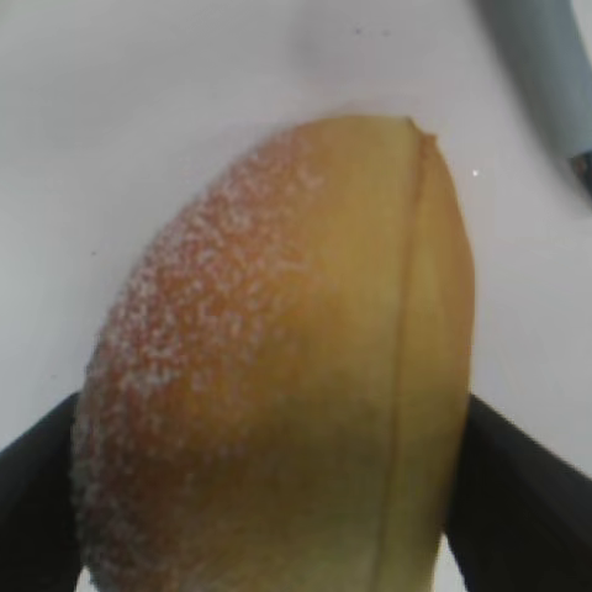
Which way in the image should the pen near column 535, row 31 be dragged so it ends up nearer the bread near column 273, row 410, right or left?
a) right
b) left
=> b)
If the image were flipped so that up becomes down, which side of the pen near column 535, row 31 would the bread near column 273, row 410 be on, right or left?
a) left
b) right
=> a)
